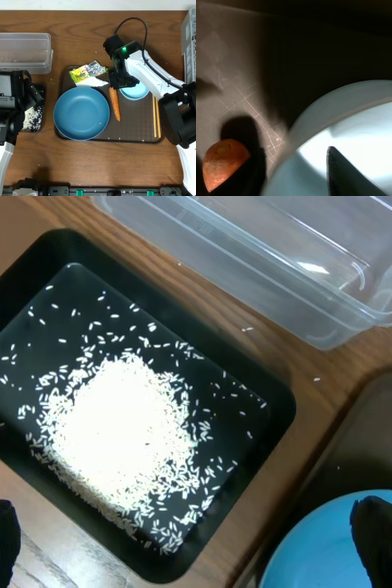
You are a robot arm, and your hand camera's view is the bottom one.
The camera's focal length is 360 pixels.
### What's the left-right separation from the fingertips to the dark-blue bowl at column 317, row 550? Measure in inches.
right: 4.4 in

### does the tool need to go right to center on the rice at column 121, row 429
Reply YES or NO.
NO

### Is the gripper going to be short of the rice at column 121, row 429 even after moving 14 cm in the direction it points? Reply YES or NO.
YES

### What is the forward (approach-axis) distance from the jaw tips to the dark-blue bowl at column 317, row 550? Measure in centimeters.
13.4 cm

